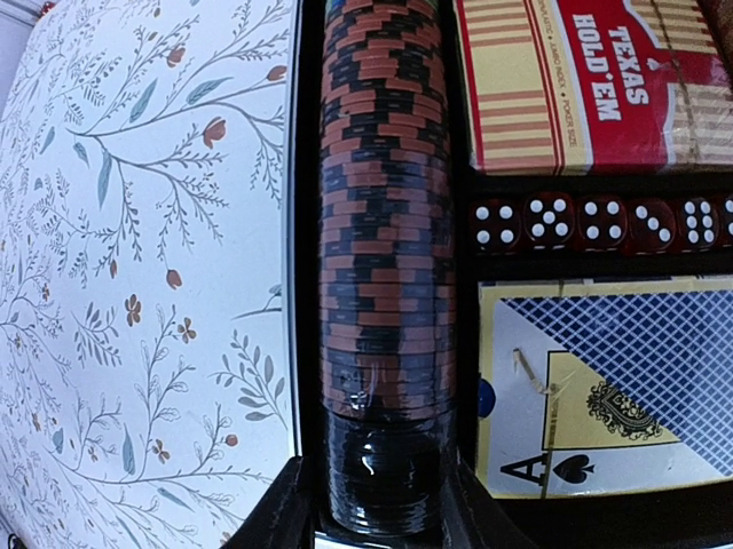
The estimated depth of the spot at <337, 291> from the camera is 0.10 m.
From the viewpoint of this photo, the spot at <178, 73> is 0.19 m away.
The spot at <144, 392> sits 0.18 m from the camera.
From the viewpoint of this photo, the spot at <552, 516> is 0.09 m away.
